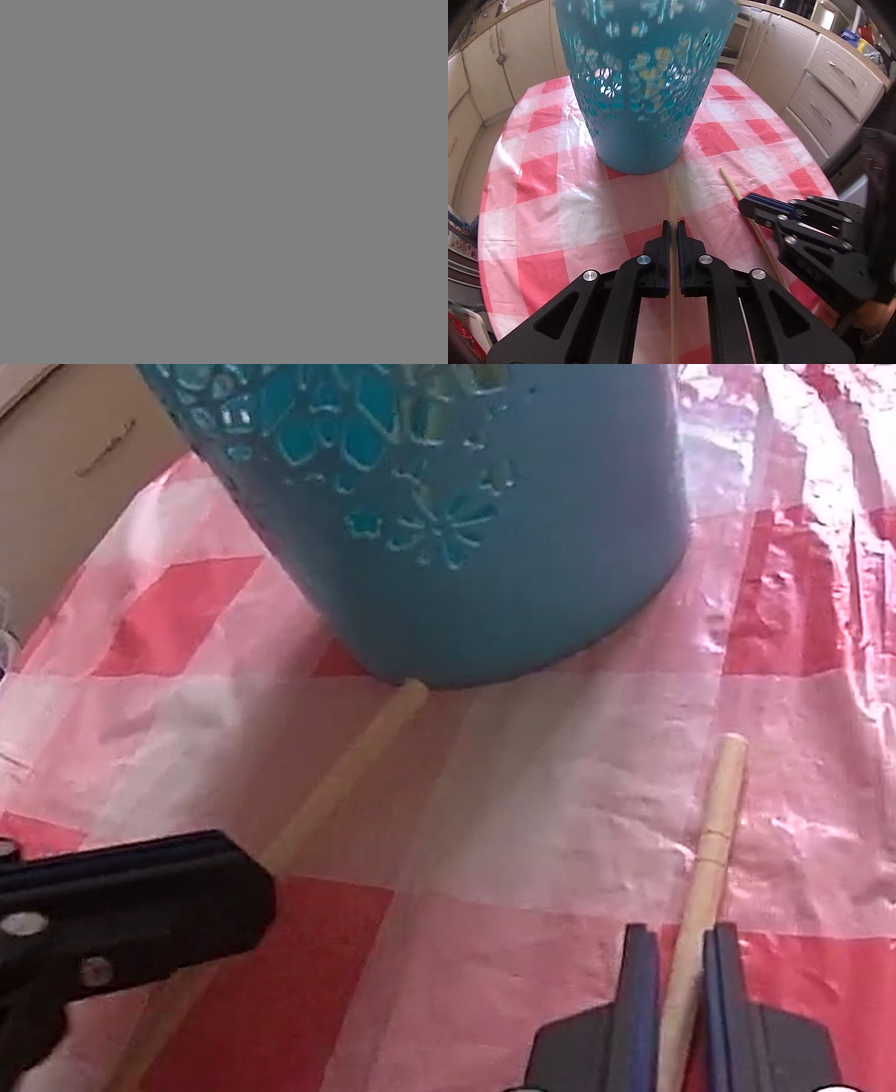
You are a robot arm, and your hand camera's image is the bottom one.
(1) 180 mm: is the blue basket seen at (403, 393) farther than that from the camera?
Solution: No.
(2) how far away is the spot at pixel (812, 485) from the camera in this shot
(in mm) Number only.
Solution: 190
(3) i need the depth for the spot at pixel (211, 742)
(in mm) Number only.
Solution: 220
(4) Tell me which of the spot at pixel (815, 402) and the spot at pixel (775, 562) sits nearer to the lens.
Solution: spot at pixel (775, 562)
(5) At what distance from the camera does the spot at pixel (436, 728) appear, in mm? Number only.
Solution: 186
